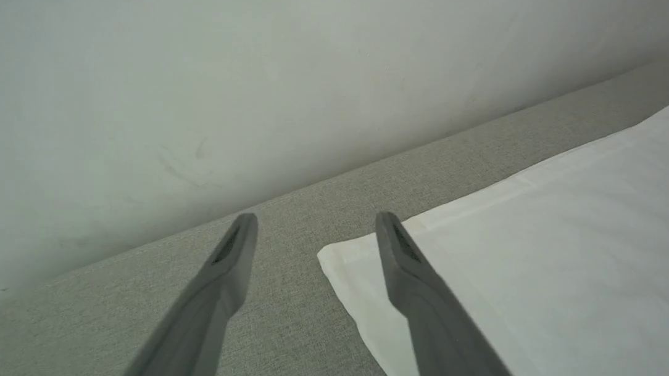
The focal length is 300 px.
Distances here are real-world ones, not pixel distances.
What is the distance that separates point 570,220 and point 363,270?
172 mm

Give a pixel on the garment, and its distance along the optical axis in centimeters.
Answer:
[552, 259], 22.6 centimeters

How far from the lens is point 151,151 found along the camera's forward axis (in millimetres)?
279

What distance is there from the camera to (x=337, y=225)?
0.868ft

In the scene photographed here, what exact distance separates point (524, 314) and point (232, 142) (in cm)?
27.8

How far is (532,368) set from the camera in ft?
0.610

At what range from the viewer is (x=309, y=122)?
0.308m

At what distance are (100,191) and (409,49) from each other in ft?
1.108

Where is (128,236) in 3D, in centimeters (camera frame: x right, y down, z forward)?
(-25.9, 6.1, 37.8)

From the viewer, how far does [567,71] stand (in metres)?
0.401

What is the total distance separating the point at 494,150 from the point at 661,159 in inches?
5.78

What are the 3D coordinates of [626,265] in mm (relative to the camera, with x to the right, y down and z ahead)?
(210, 56, 218)

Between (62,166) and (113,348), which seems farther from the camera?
(62,166)

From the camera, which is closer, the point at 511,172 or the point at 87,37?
the point at 87,37

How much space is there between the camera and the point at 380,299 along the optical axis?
21.8cm

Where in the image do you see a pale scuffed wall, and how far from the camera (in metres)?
(182, 85), 0.234 metres

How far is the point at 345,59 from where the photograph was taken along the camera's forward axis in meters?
0.268

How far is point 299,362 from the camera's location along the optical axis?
201mm

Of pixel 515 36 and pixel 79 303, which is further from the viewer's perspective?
pixel 515 36
